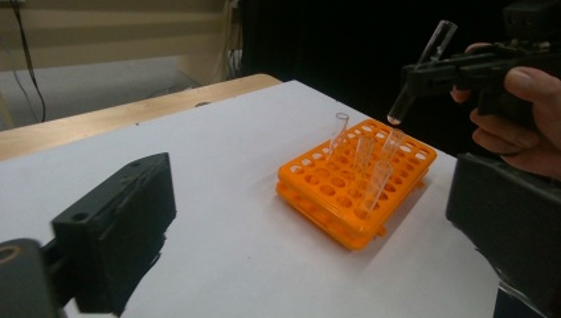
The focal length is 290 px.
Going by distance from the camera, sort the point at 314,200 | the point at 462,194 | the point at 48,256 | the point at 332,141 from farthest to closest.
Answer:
the point at 332,141 > the point at 314,200 > the point at 462,194 > the point at 48,256

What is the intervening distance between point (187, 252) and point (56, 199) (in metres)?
0.157

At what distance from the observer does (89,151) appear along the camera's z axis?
374mm

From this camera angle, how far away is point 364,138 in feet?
0.961

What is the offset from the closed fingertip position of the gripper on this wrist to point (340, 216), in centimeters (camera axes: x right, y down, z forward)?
(5.2, 5.7, 18.3)

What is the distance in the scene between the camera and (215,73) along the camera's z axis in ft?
6.330

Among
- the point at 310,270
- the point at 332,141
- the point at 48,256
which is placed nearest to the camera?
the point at 48,256

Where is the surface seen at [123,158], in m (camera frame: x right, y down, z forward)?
(-0.205, -0.001, 0.375)

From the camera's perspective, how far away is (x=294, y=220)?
342 millimetres

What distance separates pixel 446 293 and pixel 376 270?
75 millimetres

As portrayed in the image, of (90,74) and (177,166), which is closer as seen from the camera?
(177,166)

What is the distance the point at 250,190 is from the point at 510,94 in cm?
29.1

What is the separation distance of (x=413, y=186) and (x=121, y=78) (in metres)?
2.097

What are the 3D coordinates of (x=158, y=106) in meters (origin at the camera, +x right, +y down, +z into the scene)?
(-0.228, -0.098, 0.534)

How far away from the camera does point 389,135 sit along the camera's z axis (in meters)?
0.447

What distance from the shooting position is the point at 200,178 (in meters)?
0.372

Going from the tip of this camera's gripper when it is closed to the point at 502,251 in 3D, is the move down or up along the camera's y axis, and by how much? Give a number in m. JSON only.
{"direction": "down", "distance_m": 0.022}

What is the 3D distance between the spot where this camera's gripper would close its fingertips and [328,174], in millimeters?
242

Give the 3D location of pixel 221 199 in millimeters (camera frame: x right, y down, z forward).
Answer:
(-71, 49, 349)

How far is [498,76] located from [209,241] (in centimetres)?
30.8

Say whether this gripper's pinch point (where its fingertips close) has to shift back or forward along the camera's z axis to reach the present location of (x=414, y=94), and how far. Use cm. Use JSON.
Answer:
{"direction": "forward", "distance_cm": 14.8}

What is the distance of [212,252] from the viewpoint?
28.8 cm

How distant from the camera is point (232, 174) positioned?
1.277 ft

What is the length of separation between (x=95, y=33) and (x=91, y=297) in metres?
1.617

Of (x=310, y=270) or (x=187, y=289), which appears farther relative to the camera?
(x=310, y=270)

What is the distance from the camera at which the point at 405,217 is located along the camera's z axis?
0.379 m

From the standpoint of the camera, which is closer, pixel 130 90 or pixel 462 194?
pixel 462 194
